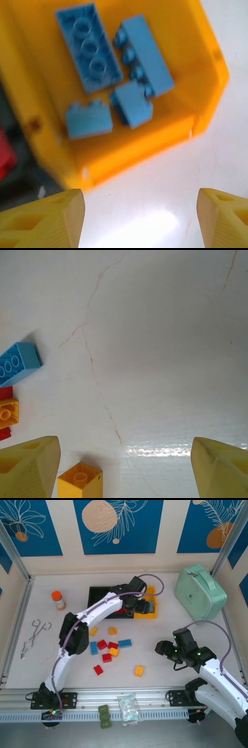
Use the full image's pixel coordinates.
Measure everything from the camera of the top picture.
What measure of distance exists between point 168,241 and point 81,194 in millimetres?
151

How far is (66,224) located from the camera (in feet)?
0.248

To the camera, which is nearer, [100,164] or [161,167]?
[100,164]

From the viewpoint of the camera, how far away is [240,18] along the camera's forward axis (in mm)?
216

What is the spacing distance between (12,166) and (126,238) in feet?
0.394

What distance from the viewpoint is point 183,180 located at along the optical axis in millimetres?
202

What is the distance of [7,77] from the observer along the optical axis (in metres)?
0.097

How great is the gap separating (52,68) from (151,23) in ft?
0.294

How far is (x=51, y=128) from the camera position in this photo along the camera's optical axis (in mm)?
105

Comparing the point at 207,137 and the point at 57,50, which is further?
the point at 207,137

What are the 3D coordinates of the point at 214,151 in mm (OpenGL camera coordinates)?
(96, -29, -210)

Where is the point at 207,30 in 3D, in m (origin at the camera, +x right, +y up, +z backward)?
(0.052, 0.059, -0.123)

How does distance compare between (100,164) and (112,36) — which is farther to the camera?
(112,36)

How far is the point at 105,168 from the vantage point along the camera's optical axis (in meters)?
0.145

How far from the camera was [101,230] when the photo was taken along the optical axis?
185mm

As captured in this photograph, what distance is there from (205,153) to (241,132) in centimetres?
5.1

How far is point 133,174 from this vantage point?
19.1 cm
